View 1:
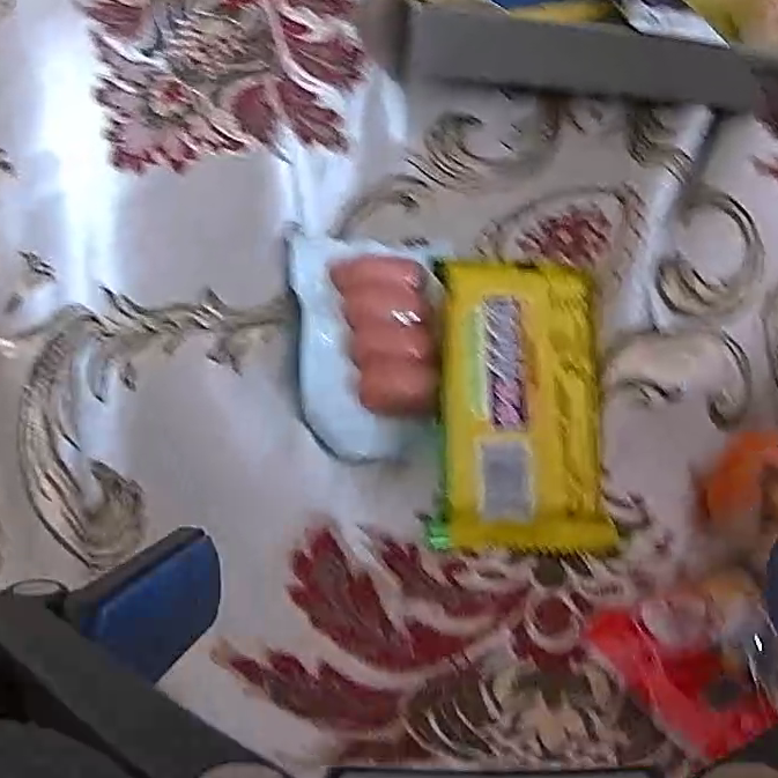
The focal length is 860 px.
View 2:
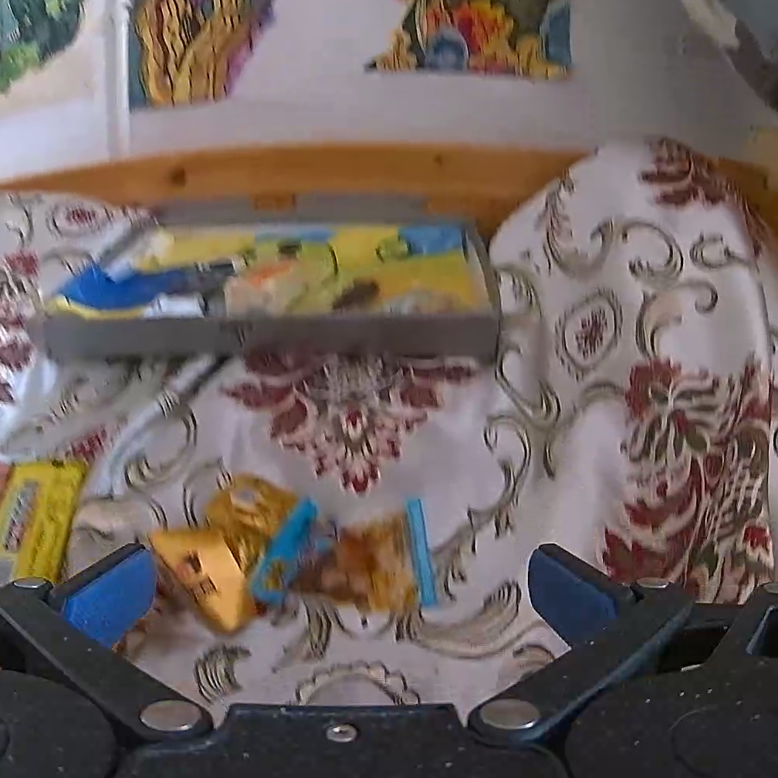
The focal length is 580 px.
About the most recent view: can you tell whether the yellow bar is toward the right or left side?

left

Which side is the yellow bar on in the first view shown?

right

